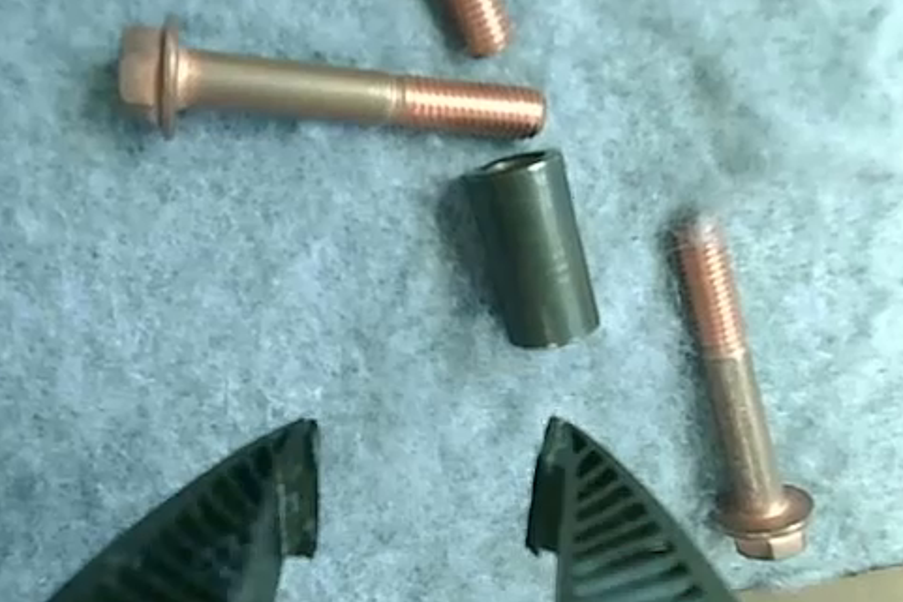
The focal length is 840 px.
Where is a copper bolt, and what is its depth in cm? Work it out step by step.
Position in the image: (765, 512)
Opposite edges: (724, 235), (772, 560)
Span in the image = sqrt((772 - 724)**2 + (560 - 235)**2) = 329 px
True span ~ 6.8 cm
Depth = focal length * true span / span in the image = 840 * 6.8 / 329 = 17.4 cm
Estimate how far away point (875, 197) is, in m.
0.18
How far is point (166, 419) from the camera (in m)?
0.16
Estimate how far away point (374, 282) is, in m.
0.16
